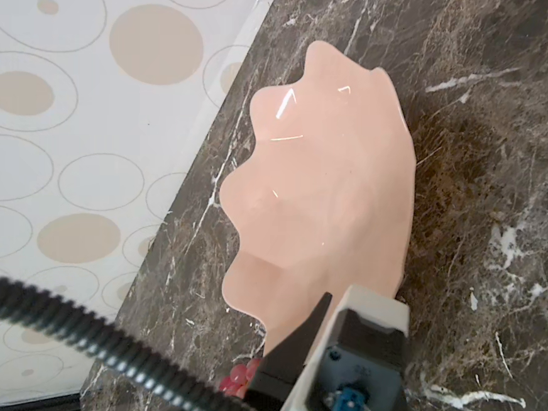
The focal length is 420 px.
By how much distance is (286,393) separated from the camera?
0.221 meters

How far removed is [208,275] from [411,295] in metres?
0.351

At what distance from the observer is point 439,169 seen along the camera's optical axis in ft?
1.024

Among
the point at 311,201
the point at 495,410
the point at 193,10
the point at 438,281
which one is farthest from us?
the point at 193,10

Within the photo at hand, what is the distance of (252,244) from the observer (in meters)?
0.428

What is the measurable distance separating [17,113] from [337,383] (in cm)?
58.0

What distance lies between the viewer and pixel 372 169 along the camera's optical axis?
1.127ft

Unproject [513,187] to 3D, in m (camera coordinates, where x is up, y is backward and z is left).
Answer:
(0.011, -0.257, -0.162)

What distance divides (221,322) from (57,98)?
1.082 feet

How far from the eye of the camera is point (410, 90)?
1.139 feet

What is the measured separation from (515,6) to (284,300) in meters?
0.297

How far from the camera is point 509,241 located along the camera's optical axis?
0.256m

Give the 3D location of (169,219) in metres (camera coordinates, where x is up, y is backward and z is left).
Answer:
(-0.019, -0.756, 0.152)

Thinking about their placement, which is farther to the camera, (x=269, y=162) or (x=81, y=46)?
(x=81, y=46)

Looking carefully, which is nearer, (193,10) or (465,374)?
(465,374)

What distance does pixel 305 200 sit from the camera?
40.5 centimetres

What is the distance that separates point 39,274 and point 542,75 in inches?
31.38

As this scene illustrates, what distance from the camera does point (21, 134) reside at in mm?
643

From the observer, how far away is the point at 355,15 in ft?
1.387

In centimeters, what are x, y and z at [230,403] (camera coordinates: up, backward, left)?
(-4.7, -11.8, 0.9)

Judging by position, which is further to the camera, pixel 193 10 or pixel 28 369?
pixel 28 369

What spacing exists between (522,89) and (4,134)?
614 mm

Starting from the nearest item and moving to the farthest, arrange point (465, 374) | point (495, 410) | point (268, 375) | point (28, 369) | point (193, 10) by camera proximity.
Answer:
point (268, 375) → point (495, 410) → point (465, 374) → point (193, 10) → point (28, 369)
